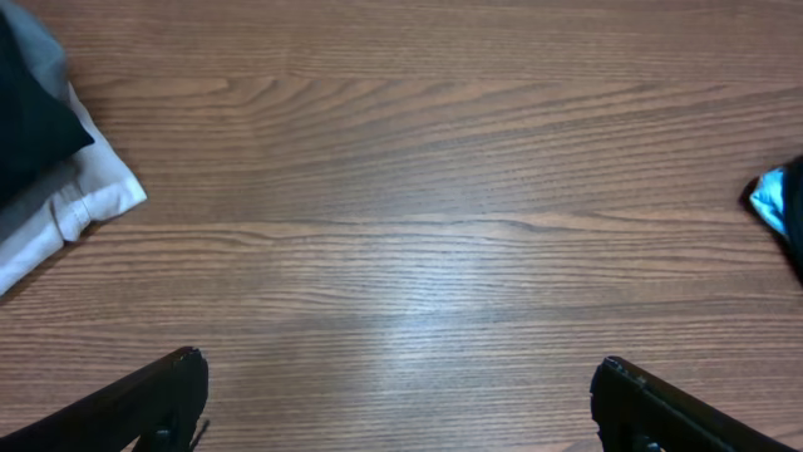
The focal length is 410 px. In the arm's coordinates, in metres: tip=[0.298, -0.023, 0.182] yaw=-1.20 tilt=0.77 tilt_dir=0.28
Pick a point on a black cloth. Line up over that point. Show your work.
Black cloth: at (43, 133)
Where the gripper would land: (374, 360)
Gap right in the picture ≈ -0.176 m
Gap up in the picture ≈ 0.109 m
Picture right, in the arm's axes = (cos(yaw), sin(yaw)) = (cos(-1.20), sin(-1.20)) = (0.362, -0.932)
Picture up, in the arm's axes = (-sin(yaw), cos(yaw)) = (0.932, 0.362)
Move = gap right × picture right + gap up × picture up = -0.176 × (0.362, -0.932) + 0.109 × (0.932, 0.362) = (0.038, 0.203) m
Goal = tip + move = (0.298, -0.023) + (0.038, 0.203) = (0.336, 0.180) m
Distance to move = √(0.038² + 0.203²) = 0.207 m
Already lined up (within 0.02 m)? 0.207 ≥ 0.02, so no
